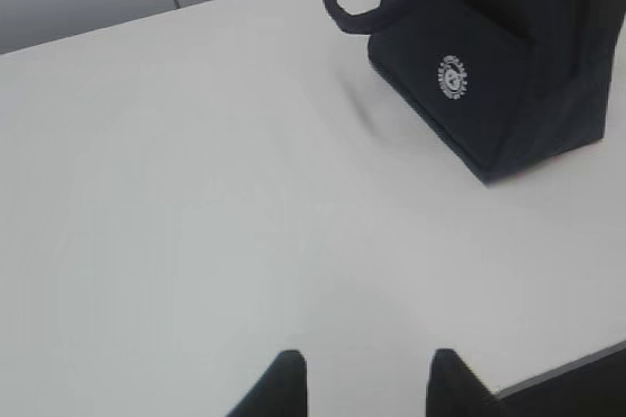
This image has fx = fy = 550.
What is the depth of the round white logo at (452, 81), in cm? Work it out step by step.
True size ~ 3.5 cm
Endpoints: (452, 55), (452, 99)
Size in pixels = 99 - 55 = 44 px
Depth = focal length * true size / size in pixels = 550 * 3.5 / 44 = 43.8 cm
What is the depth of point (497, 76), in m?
0.402
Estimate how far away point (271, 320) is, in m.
0.401
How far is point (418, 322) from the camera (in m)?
0.392
